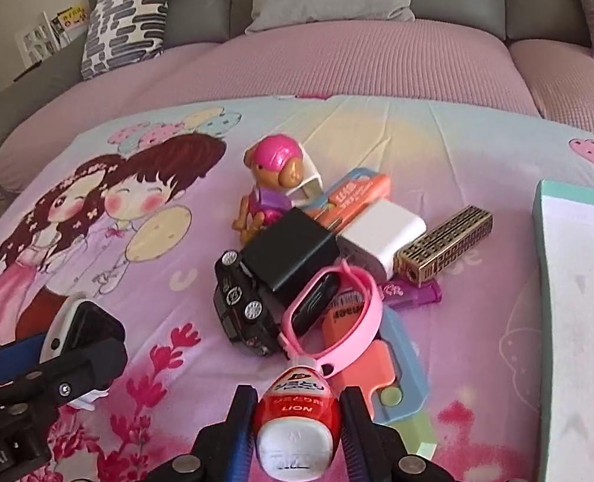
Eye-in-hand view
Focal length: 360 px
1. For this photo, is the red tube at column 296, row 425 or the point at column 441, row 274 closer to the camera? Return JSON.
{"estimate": "red tube at column 296, row 425"}
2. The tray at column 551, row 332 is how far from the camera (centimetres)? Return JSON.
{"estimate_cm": 14.3}
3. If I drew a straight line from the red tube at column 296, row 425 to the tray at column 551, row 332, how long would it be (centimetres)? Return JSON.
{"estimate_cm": 13.8}
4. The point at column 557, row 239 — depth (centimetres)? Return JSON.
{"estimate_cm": 20.6}
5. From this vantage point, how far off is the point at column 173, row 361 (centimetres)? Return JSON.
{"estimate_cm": 20.5}
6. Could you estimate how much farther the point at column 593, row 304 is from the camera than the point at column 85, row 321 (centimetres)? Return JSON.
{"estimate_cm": 3.0}
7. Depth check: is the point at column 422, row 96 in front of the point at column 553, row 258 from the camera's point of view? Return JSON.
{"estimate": false}
